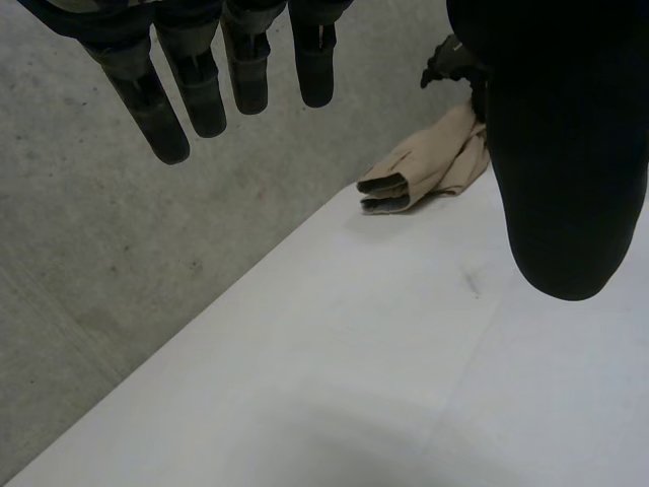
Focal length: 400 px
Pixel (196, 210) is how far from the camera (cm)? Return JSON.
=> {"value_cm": 73.8}
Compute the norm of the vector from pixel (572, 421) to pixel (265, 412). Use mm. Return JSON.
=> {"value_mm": 251}
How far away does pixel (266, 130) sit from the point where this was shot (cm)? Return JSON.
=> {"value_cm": 85.6}
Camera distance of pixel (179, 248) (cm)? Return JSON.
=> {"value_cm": 71.3}
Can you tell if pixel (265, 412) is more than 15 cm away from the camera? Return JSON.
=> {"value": true}
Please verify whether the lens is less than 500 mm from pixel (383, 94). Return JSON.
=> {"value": false}
